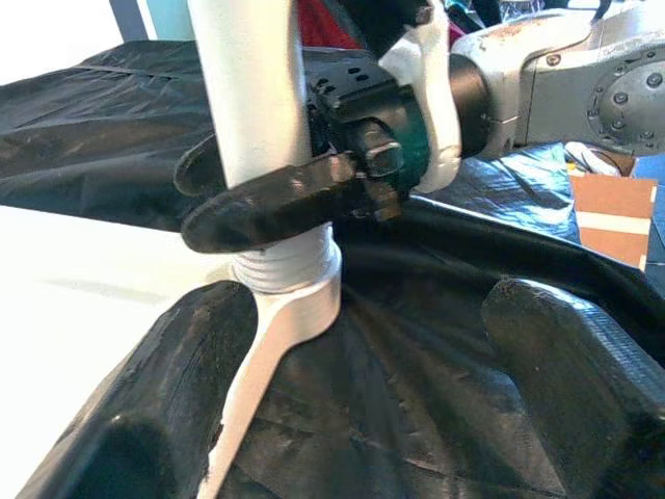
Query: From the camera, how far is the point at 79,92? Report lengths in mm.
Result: roughly 507 mm
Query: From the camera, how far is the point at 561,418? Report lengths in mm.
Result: roughly 74 mm
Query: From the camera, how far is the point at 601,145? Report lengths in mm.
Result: roughly 182 mm
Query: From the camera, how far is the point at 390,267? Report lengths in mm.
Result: roughly 242 mm
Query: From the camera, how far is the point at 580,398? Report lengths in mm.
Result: roughly 69 mm
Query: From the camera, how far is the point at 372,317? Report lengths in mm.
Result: roughly 217 mm
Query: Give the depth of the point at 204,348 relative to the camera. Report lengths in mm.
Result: roughly 73 mm
